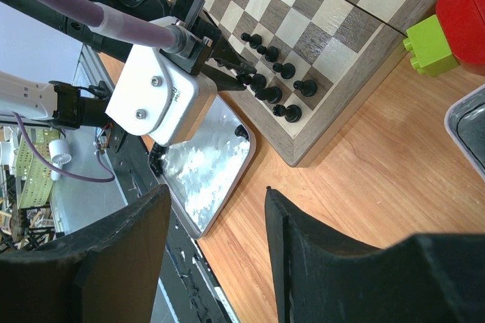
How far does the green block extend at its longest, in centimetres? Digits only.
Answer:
4.0
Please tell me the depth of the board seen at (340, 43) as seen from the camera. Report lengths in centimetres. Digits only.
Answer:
25.2
